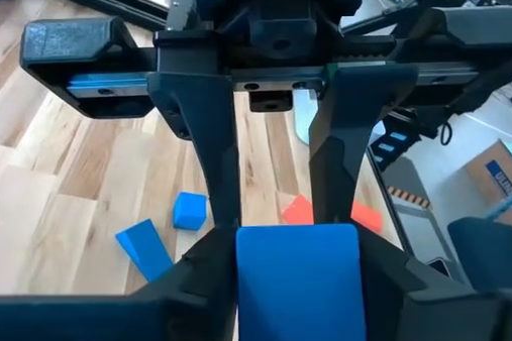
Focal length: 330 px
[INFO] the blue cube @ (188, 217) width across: 37 millimeters
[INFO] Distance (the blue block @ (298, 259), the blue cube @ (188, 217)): 287 millimeters
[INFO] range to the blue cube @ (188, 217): 353 millimeters
